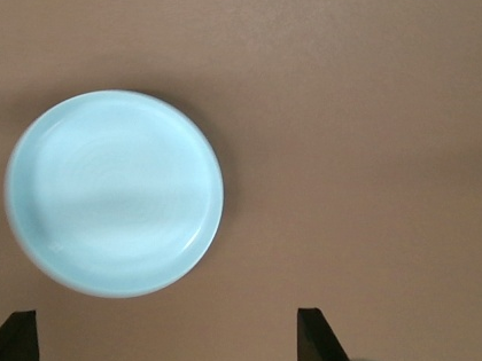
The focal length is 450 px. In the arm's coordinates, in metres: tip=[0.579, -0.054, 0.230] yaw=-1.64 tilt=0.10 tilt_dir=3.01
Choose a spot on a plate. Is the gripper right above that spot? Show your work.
Plate: pixel (116, 191)
Spot straight below the gripper: (183, 169)
Gap right in the image ≈ -0.059 m
Gap up in the image ≈ -0.021 m
Image right, in the arm's axes = (cos(yaw), sin(yaw)) = (cos(-1.64), sin(-1.64)) = (-0.069, -0.998)
Image up, in the arm's axes = (-sin(yaw), cos(yaw)) = (0.998, -0.069)
Move = gap right · image right + gap up · image up = -0.059 · (-0.069, -0.998) + (-0.021) · (0.998, -0.069) = (-0.017, 0.060) m
Target = tip + move = (0.579, -0.054) + (-0.017, 0.060) = (0.562, 0.006) m
Length of the move = √((-0.017)² + 0.060²) = 0.062 m
Lined up (within 0.02 m)? 0.062 ≥ 0.02, so no
